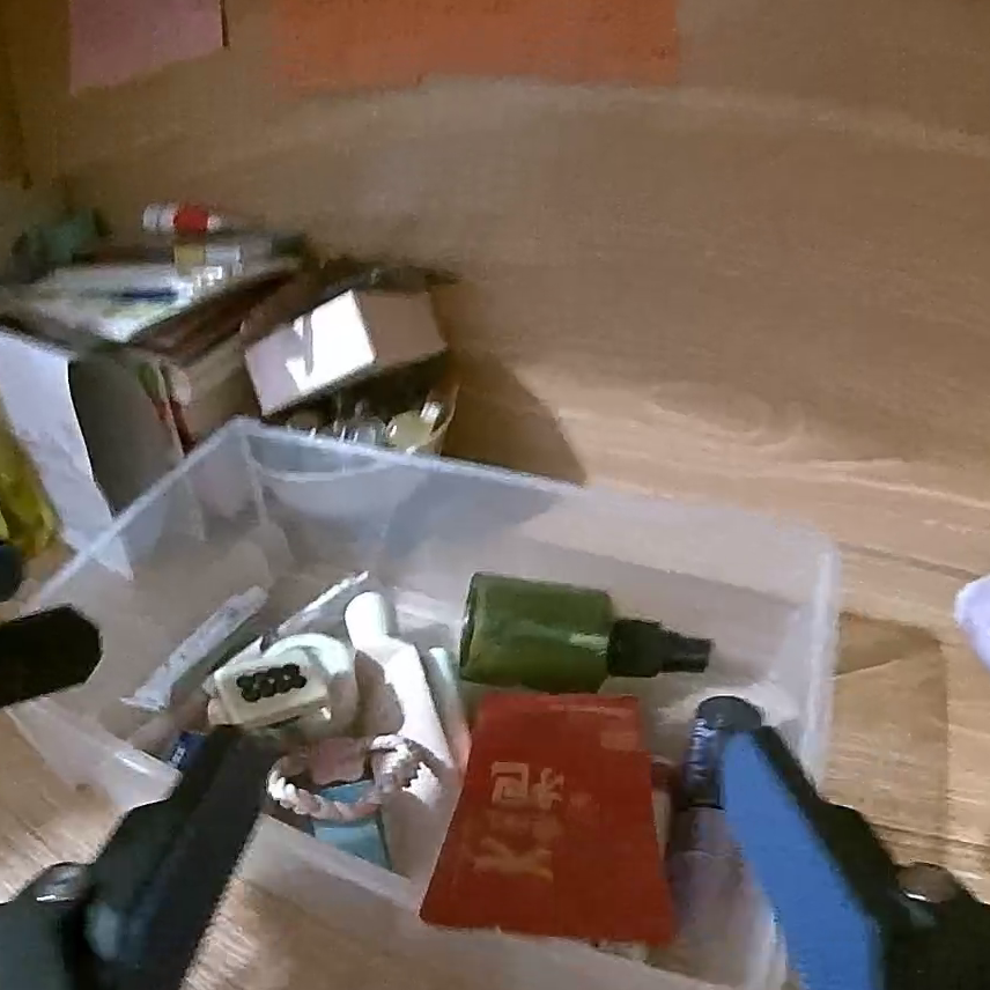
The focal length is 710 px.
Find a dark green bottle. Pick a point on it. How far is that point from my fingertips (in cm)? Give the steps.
Where the fingertips would meet: pixel (495, 750), depth ≈ 12.9 cm
Dark green bottle: pixel (538, 635), depth ≈ 25.0 cm
Ahead = object depth - fingertip depth = 25.0 - 12.9 = 12.1 cm
Right of the fingertips ≈ 1.6 cm
Down from the fingertips ≈ -0.8 cm
Total distance = √(ahead² + right² + down²) = √(12.1² + 1.6² + (-0.8)²) = 12.2 cm
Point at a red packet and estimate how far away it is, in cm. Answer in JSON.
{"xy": [551, 844], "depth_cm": 16.6}
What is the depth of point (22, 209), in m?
0.371
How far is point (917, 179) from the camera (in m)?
0.218
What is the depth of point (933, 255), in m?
0.233
